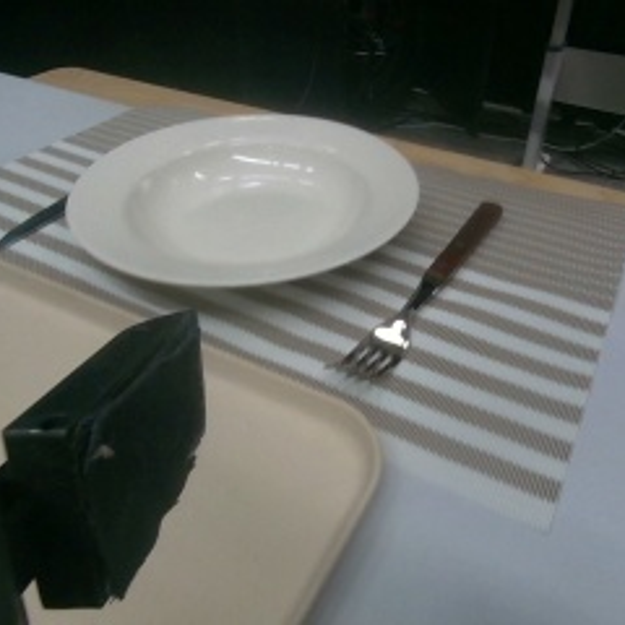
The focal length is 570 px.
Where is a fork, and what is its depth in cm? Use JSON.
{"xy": [381, 350], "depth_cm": 29.3}
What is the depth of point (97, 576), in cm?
6.4
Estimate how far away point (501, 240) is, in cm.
37.7
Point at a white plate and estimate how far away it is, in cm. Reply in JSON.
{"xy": [235, 201], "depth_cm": 39.1}
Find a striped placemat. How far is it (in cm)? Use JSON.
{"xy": [477, 407], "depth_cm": 26.6}
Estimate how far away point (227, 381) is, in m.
0.270
